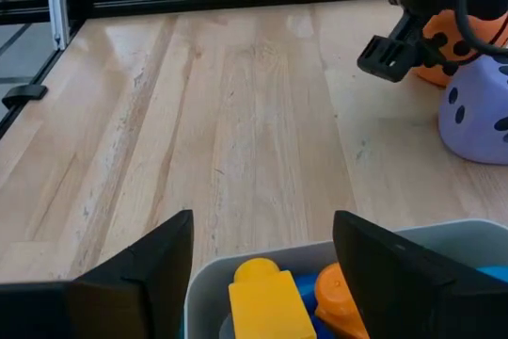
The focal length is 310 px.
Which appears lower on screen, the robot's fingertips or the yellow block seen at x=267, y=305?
The yellow block seen at x=267, y=305 is lower in the image.
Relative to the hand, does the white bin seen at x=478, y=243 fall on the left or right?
Confirmed: right.
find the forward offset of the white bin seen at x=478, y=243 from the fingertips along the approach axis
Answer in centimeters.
Around 6.2 centimeters forward.
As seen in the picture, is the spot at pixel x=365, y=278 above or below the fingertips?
The spot at pixel x=365, y=278 appears below the fingertips in the picture.
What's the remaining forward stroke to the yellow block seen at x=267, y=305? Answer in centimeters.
1.0 centimeters ahead.
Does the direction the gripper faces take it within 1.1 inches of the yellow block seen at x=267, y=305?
No.
